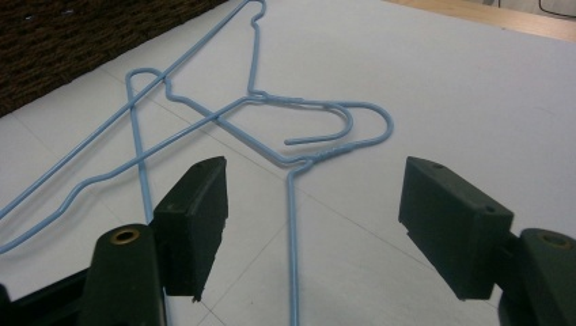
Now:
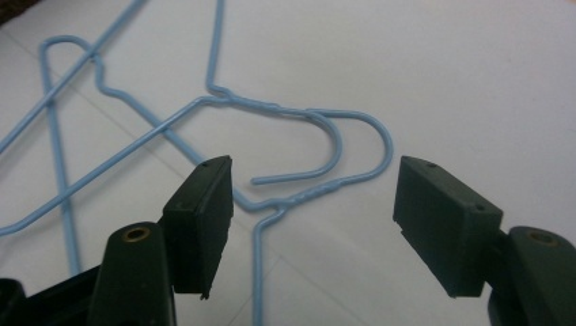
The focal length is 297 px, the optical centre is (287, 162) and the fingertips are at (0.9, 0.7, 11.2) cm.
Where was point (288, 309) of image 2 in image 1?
[318, 230]
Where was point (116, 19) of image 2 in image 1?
[180, 57]
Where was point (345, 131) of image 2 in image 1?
[356, 114]
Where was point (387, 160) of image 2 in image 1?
[389, 131]
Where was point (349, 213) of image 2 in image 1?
[363, 166]
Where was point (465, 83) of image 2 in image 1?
[447, 83]
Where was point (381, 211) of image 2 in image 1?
[387, 165]
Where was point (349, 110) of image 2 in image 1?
[358, 102]
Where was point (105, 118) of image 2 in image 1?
[171, 115]
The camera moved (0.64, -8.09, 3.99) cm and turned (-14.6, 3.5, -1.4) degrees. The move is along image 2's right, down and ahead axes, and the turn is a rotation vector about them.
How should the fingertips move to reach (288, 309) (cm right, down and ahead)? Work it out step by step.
Same point in image 1: (318, 230)
Lens distortion: small
With the camera's turn undone = (318, 230) rotated by (14.6, -3.5, 1.4) degrees = (298, 154)
Shift in y = 154 − 309 = -155 px
Pixels from centre = 154 − 162 = -8 px
Depth = (focal length × move down − pixels from centre × move ahead) / shift = (297 × (-8.09) − (-8) × 3.99) / (-155) = (-2402.73 − (-31.92)) / (-155) = -2370.81 / (-155) = 15.3 cm
Right of the camera = (x − centre x) × depth / focal length = (288 − 287) × 15.3 / 297 = 0.1 cm
Down from the camera = (y − centre y) × depth / focal length = (309 − 162) × 15.3 / 297 = 7.6 cm
From the fingertips = (right, down, depth) − fingertips = (0.1, 7.6, 15.3) − (0.9, 0.7, 11.2) = (-0.8, 6.9, 4.1) cm
Would closing now pinch that exact spot? no
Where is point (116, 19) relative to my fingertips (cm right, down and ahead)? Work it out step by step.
Same point in image 1: (180, 57)
Lens distortion: small
With the camera's turn undone = (180, 57) rotated by (14.6, -3.5, 1.4) degrees = (146, -47)
Shift in y = -47 − 19 = -66 px
Pixels from centre = -47 − 162 = -209 px
Depth = (focal length × move down − pixels from centre × move ahead) / shift = (297 × (-8.09) − (-209) × 3.99) / (-66) = (-2402.73 − (-833.91)) / (-66) = -1568.82 / (-66) = 23.8 cm
Right of the camera ≈ -13.9 cm
Down from the camera ≈ -11.6 cm
From the fingertips = (right, down, depth) − fingertips = (-13.9, -11.6, 23.8) − (0.9, 0.7, 11.2) = (-14.8, -12.3, 12.6) cm
Would closing now pinch that exact spot? no
